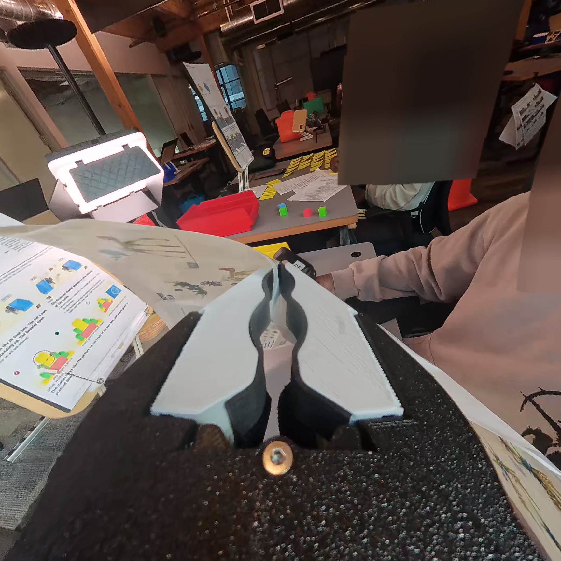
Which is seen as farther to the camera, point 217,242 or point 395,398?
point 217,242

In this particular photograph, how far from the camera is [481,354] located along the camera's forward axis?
0.380 m

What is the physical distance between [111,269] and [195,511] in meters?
0.154

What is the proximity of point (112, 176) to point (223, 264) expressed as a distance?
23.90 inches

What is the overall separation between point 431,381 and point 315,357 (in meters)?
0.032

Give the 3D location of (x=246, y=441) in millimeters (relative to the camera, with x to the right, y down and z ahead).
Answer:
(-60, 285, 453)

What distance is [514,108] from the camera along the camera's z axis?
2.381 m

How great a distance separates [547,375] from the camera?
290 mm

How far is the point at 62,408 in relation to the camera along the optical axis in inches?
16.87

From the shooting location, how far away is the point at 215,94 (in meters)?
1.288

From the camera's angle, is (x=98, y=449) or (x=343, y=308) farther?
(x=343, y=308)

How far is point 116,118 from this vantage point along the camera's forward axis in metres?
4.637

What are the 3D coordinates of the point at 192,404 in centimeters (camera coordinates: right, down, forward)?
(-2.2, 3.1, 6.5)

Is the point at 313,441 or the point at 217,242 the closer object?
the point at 217,242

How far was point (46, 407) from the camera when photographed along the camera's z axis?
422 millimetres

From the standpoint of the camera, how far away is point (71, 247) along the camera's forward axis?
150 millimetres

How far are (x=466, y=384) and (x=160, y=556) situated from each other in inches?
19.40
